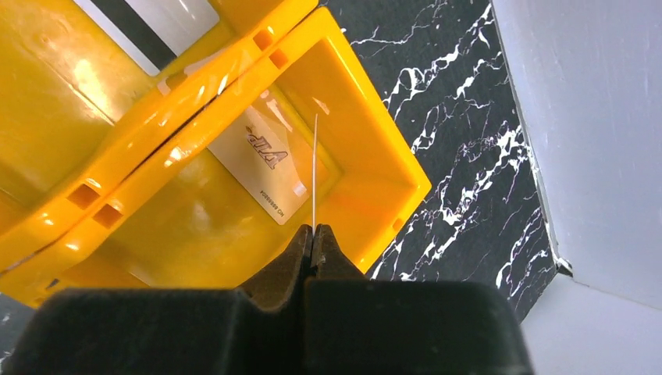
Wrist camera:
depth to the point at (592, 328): 46.0 centimetres.
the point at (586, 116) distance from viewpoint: 35.6 centimetres.
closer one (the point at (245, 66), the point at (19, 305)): The point at (245, 66).
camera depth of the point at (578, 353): 44.2 centimetres.
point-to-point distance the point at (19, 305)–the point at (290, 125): 17.5 centimetres.
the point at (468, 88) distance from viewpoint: 33.1 centimetres.
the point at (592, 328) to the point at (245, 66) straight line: 56.3 centimetres.
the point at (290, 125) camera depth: 22.9 centimetres.
